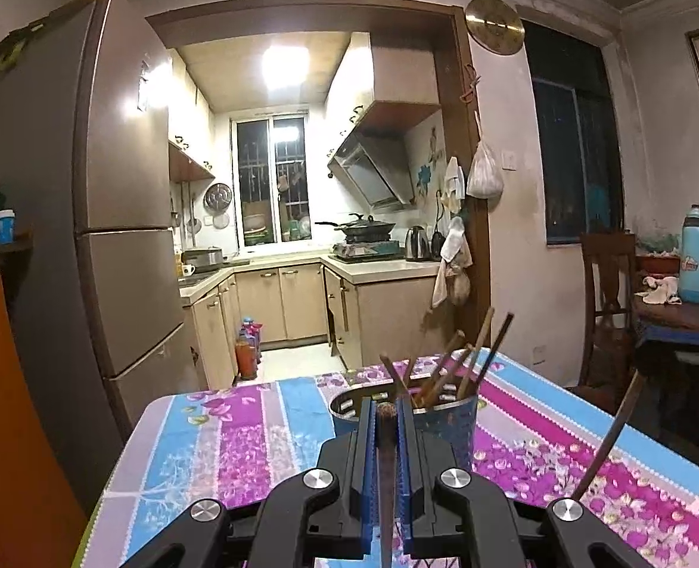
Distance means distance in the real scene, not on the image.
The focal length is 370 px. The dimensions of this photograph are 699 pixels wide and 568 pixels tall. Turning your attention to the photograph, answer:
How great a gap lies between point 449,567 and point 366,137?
2.395 m

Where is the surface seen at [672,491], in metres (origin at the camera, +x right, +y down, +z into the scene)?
(0.379, 0.241, 0.252)

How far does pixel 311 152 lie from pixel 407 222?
5.326ft

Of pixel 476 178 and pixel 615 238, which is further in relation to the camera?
pixel 615 238

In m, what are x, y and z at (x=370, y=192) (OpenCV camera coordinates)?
(0.154, -0.715, 2.799)

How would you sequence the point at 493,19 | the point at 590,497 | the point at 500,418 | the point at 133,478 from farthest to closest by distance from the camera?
1. the point at 493,19
2. the point at 500,418
3. the point at 133,478
4. the point at 590,497

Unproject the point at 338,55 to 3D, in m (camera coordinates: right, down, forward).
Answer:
(-0.122, -1.709, 2.360)

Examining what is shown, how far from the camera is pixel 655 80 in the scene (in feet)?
4.743

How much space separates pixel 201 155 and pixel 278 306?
4.839 feet

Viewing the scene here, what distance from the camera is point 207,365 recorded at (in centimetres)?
178.6

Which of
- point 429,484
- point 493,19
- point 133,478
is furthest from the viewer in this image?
point 493,19

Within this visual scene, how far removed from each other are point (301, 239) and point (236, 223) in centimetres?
69.0

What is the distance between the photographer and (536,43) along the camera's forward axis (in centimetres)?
159.1

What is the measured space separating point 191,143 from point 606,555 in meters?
2.812

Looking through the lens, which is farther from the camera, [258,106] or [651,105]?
[258,106]

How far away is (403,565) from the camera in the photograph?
0.270m

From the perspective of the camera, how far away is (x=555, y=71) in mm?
1634

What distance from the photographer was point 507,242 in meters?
1.589

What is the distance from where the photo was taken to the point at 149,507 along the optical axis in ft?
1.171

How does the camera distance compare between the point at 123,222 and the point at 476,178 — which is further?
the point at 476,178

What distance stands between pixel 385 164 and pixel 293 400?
2011mm

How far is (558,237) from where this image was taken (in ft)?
5.681

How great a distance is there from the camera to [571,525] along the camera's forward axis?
51 millimetres
